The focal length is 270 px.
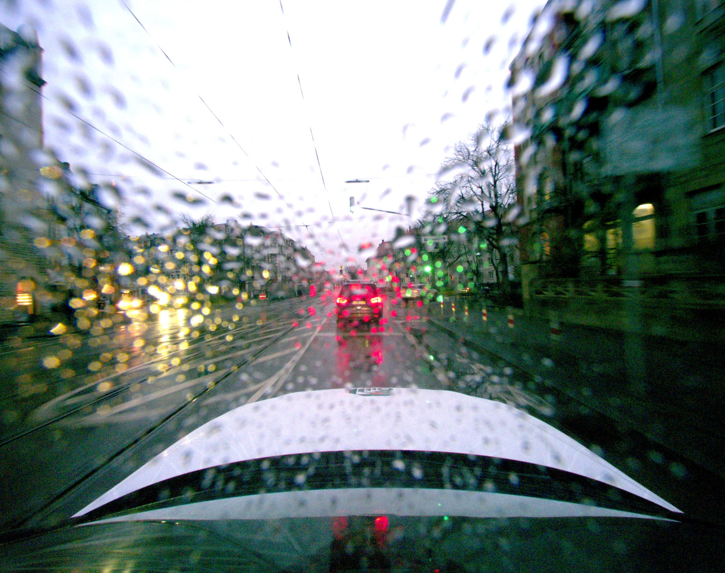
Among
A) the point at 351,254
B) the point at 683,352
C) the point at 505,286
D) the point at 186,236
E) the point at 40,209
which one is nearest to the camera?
the point at 683,352

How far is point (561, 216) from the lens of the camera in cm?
1584

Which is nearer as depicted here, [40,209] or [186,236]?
[40,209]

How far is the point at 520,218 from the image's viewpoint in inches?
771

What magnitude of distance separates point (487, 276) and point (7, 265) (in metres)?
65.0

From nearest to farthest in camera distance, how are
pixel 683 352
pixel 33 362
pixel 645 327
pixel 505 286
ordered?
pixel 683 352 < pixel 645 327 < pixel 33 362 < pixel 505 286

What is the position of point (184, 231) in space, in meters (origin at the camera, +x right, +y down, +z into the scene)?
(-23.61, -6.83, 34.98)

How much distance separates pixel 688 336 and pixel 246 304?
2760 centimetres

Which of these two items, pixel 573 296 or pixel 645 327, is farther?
pixel 573 296

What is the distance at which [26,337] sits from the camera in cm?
1166

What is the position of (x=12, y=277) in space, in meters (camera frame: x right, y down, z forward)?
(-20.46, -0.42, 15.64)

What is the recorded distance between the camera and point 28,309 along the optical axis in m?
15.1

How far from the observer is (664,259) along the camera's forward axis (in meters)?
9.19

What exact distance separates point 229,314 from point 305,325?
1819 centimetres

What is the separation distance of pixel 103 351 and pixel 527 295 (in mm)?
13648

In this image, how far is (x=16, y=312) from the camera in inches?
618

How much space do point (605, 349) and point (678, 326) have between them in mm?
1746

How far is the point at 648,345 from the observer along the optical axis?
209 inches

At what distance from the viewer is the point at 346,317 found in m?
9.74

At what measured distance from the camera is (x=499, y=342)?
255 inches

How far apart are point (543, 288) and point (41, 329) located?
23076 millimetres

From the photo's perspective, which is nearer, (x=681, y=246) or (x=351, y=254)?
(x=681, y=246)

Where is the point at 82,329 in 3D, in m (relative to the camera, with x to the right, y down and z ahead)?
(-15.21, 2.34, 14.49)
